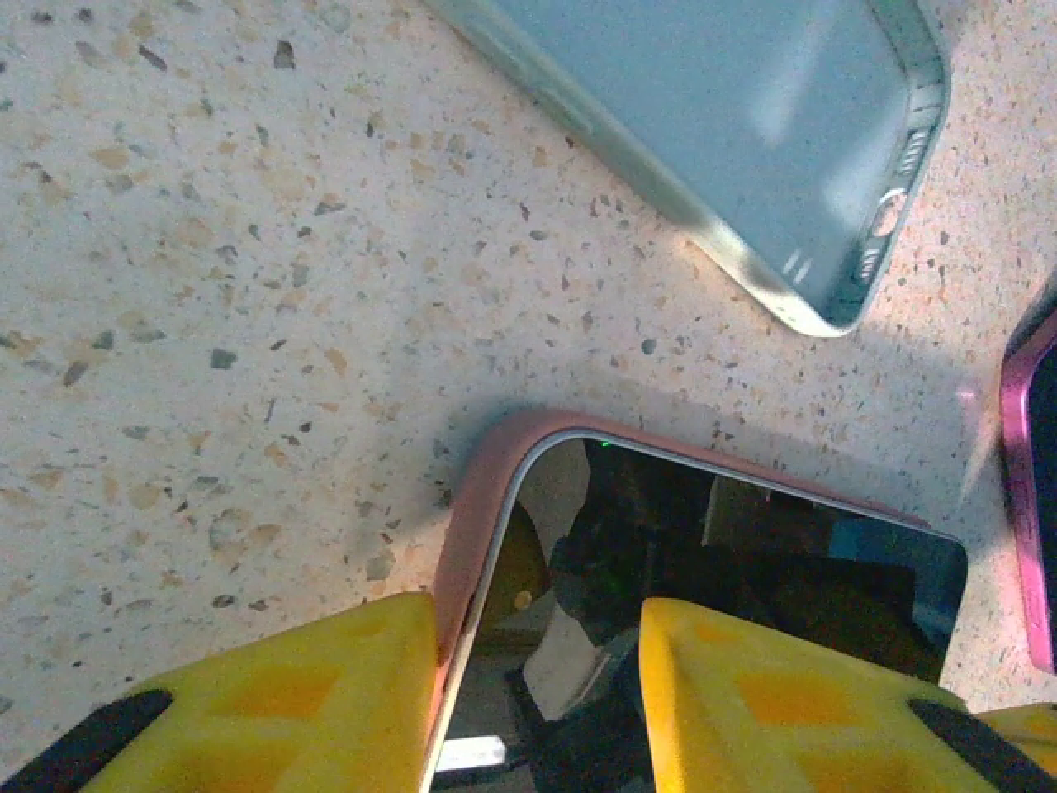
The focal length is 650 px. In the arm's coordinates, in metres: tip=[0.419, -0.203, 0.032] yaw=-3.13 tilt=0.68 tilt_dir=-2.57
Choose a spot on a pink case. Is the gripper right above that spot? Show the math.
Pink case: at (471, 512)
Spot straight below the gripper: (522, 620)
Gap right in the picture ≈ -0.005 m
Gap up in the picture ≈ 0.016 m
Picture right, in the arm's axes = (cos(yaw), sin(yaw)) = (cos(-3.13), sin(-3.13)) = (-1.000, -0.012)
Picture up, in the arm's axes = (-sin(yaw), cos(yaw)) = (0.012, -1.000)
Move = gap right × picture right + gap up × picture up = -0.005 × (-1.000, -0.012) + 0.016 × (0.012, -1.000) = (0.005, -0.016) m
New position = tip + move = (0.419, -0.203) + (0.005, -0.016) = (0.424, -0.219) m
Length of the move = √(0.005² + (-0.016)²) = 0.017 m
Lined up (within 0.02 m)? 0.017 < 0.02, so yes
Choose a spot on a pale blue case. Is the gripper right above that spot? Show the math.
Pale blue case: at (744, 132)
Spot straight below the gripper: (522, 620)
Gap right in the picture ≈ 0.058 m
Gap up in the picture ≈ 0.081 m
Picture right, in the arm's axes = (cos(yaw), sin(yaw)) = (cos(-3.13), sin(-3.13)) = (-1.000, -0.012)
Picture up, in the arm's axes = (-sin(yaw), cos(yaw)) = (0.012, -1.000)
Move = gap right × picture right + gap up × picture up = 0.058 × (-1.000, -0.012) + 0.081 × (0.012, -1.000) = (-0.057, -0.082) m
New position = tip + move = (0.419, -0.203) + (-0.057, -0.082) = (0.362, -0.285) m
Length of the move = √((-0.057)² + (-0.082)²) = 0.100 m
Lined up (within 0.02 m)? 0.100 ≥ 0.02, so no
